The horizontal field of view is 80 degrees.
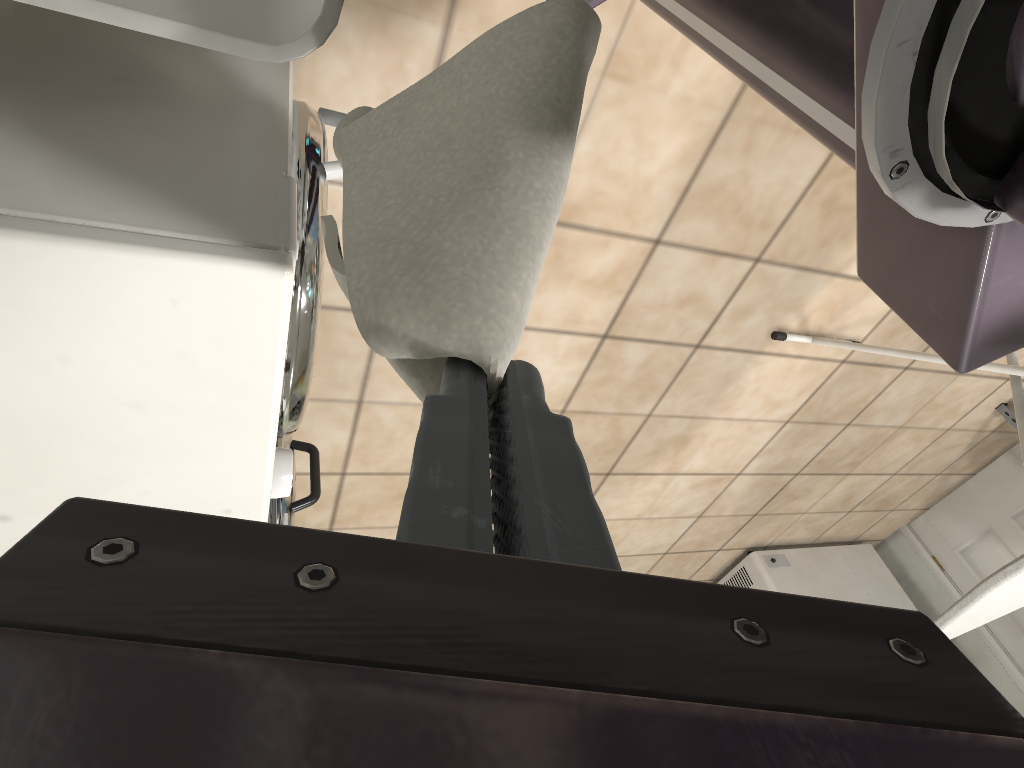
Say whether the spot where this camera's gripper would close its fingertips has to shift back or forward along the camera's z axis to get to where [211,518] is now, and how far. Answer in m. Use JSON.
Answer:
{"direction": "back", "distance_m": 0.115}

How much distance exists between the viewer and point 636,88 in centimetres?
122.7

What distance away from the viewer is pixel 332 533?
0.238ft

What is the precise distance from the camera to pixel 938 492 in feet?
10.569

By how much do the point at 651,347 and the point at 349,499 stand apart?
1.093m

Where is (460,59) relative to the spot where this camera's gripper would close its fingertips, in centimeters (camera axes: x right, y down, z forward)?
(-1.0, -11.2, 1.9)

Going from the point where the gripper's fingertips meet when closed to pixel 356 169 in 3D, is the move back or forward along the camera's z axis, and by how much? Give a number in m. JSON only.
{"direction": "forward", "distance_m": 0.020}

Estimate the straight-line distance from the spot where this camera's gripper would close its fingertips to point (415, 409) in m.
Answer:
1.604

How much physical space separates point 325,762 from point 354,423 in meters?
1.757

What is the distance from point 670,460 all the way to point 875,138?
224.0 cm

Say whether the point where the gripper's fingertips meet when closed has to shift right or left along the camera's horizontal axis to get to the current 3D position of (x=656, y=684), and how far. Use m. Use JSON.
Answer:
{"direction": "right", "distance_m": 0.022}

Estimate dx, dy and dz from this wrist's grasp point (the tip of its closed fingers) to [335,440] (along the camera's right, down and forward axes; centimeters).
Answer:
(-51.1, 16.4, 159.3)

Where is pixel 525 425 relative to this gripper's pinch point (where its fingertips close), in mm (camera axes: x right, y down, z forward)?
(11, 7, -46)

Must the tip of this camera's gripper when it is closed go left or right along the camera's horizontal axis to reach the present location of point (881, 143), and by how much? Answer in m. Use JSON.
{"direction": "right", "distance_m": 0.111}

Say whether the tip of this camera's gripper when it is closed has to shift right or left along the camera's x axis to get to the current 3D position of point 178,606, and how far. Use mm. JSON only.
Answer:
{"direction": "left", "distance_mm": 24}

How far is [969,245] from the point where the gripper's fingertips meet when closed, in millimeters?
188

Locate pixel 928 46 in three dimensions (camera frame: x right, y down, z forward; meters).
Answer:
(0.105, -0.085, 0.152)

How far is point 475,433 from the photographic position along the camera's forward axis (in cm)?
13.1

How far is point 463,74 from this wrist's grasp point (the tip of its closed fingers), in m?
0.107

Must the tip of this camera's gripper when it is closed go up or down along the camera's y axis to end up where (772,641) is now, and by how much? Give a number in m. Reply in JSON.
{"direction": "down", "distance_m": 0.028}
